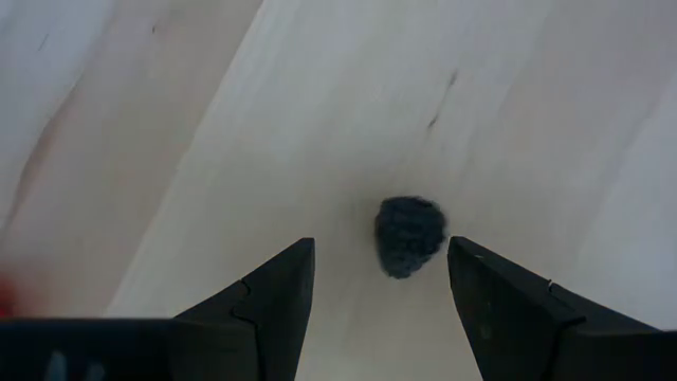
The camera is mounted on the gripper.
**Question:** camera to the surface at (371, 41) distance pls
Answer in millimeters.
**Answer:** approx. 118 millimeters

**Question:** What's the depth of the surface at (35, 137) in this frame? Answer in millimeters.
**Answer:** approx. 116 millimeters

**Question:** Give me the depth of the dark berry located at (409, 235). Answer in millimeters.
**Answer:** approx. 106 millimeters

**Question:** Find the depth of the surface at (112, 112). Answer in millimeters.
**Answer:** approx. 116 millimeters

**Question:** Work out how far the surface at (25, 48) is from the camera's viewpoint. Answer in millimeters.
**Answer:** approx. 116 millimeters

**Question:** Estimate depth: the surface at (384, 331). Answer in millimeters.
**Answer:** approx. 118 millimeters

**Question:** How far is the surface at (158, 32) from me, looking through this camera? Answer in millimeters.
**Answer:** approx. 117 millimeters

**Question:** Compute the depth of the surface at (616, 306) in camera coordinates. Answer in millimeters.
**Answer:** approx. 120 millimeters

